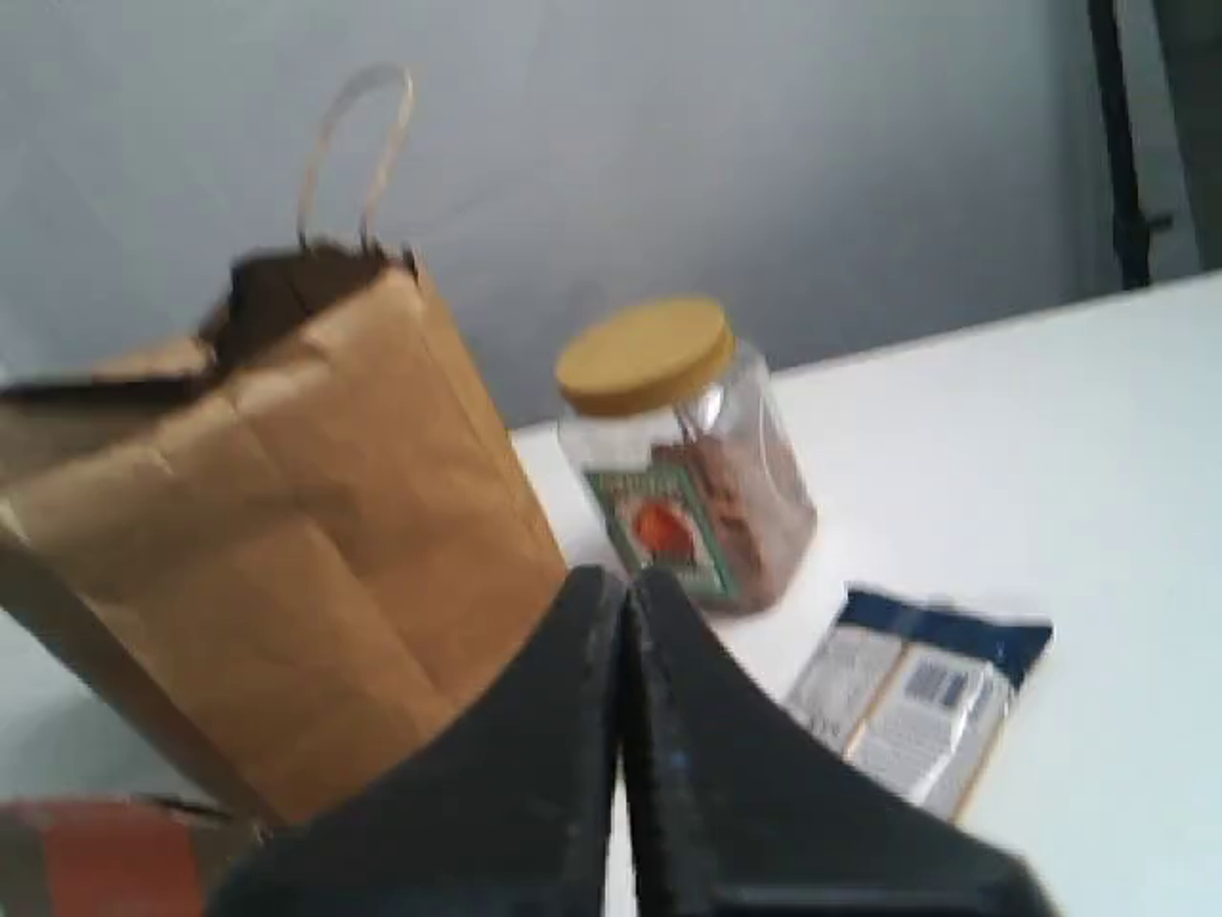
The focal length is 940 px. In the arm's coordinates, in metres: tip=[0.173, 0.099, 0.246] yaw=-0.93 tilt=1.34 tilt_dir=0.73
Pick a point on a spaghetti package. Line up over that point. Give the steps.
Spaghetti package: at (921, 692)
Where the gripper would land: below the image
Offset right in the image: about 0.043 m
Offset up in the image: about 0.185 m
Image right, in the arm's axes = (cos(yaw), sin(yaw)) = (cos(-0.93), sin(-0.93)) = (0.598, -0.802)
Image up, in the arm's axes = (-sin(yaw), cos(yaw)) = (0.802, 0.598)
Move = offset right * image right + offset up * image up = 0.043 * (0.598, -0.802) + 0.185 * (0.802, 0.598) = (0.174, 0.076) m
Goal = tip + move = (0.173, 0.099) + (0.174, 0.076) = (0.347, 0.175) m
Distance to move = sqrt(0.174^2 + 0.076^2) = 0.190 m
Lined up before the move (within 0.02 m)? 0.190 >= 0.02, so no
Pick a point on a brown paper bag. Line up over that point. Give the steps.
Brown paper bag: at (289, 554)
Where the gripper would land: below the image
Offset right in the image: about -0.151 m
Offset up in the image: about 0.167 m
Image right, in the arm's axes = (cos(yaw), sin(yaw)) = (cos(-0.93), sin(-0.93)) = (0.598, -0.802)
Image up, in the arm's axes = (-sin(yaw), cos(yaw)) = (0.802, 0.598)
Move = offset right * image right + offset up * image up = -0.151 * (0.598, -0.802) + 0.167 * (0.802, 0.598) = (0.044, 0.221) m
Goal = tip + move = (0.173, 0.099) + (0.044, 0.221) = (0.217, 0.320) m
Distance to move = sqrt(0.044^2 + 0.221^2) = 0.225 m
Lined up before the move (within 0.02 m)? 0.225 >= 0.02, so no
